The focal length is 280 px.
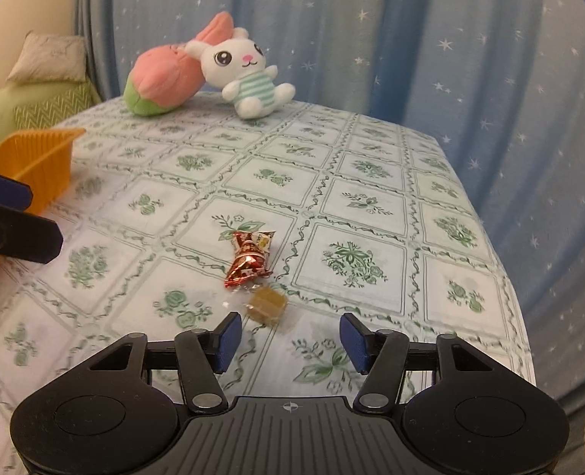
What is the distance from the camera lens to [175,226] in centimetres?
23.0

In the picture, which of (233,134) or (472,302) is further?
(233,134)

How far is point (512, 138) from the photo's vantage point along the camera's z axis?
18.56 inches

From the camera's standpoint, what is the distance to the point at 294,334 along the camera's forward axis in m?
0.17

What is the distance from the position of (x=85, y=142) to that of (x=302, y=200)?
0.38 m

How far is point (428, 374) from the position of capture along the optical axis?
0.14 meters

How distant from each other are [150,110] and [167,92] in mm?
54

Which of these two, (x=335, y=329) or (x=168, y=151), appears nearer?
(x=335, y=329)

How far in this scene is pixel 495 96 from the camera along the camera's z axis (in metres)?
0.46

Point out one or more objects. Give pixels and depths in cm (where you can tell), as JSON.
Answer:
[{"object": "red foil-wrapped candy", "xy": [250, 259], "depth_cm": 19.2}, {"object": "orange plastic tray", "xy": [36, 158]}]

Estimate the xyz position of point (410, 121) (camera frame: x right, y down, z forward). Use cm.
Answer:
(27.6, -27.4, 59.2)

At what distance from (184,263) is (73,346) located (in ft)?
0.34

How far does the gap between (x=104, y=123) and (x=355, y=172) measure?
1.552 ft

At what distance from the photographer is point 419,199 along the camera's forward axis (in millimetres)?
307

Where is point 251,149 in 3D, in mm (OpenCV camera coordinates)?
(-52, -113, 351)

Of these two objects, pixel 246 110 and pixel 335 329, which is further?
pixel 246 110

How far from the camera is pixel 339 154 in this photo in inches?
14.71

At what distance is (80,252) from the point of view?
195 millimetres
